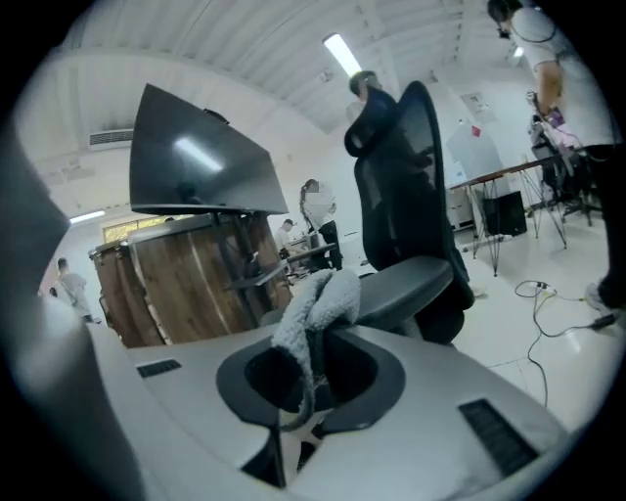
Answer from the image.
lens-to-spot at pixel (x=252, y=235) distance:
109.7 cm.
far object the spot at pixel (x=201, y=249) vs the spot at pixel (x=413, y=125):
The spot at pixel (x=201, y=249).
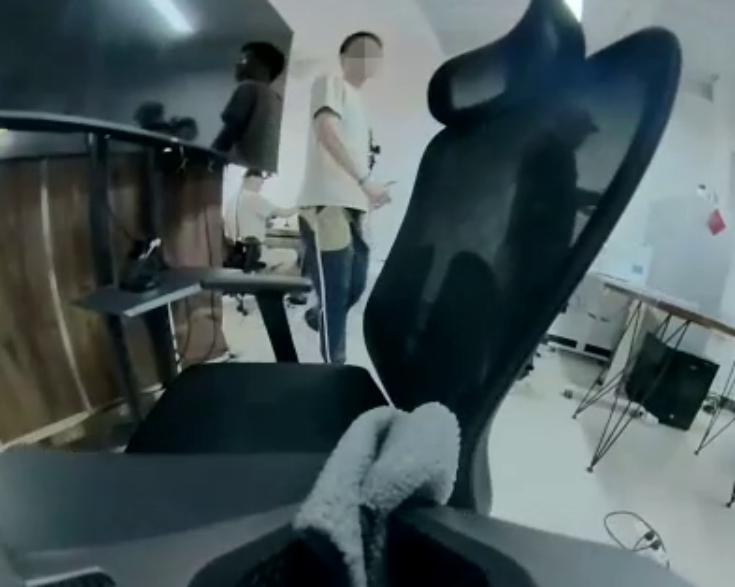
lens-to-spot at pixel (x=447, y=279) distance:
36.4 cm.
far object the spot at pixel (x=558, y=133) vs the spot at pixel (x=453, y=113):
The spot at pixel (x=453, y=113).
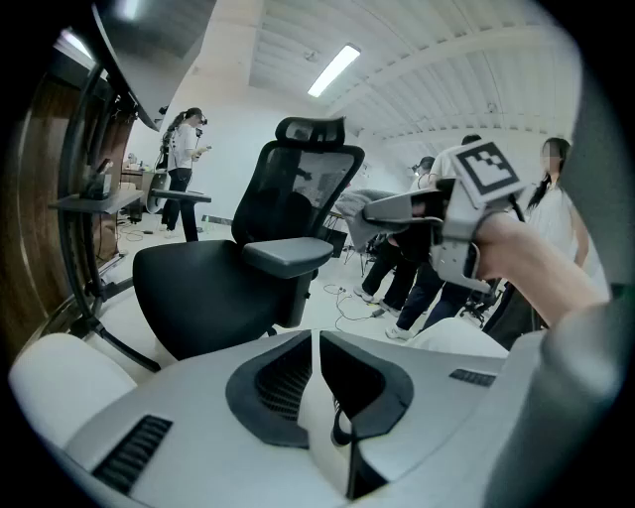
lens-to-cloth @ (x=361, y=229) distance:
20.0 cm.
far object the spot at pixel (x=430, y=287) vs the spot at pixel (x=380, y=305):
The spot at pixel (x=380, y=305).
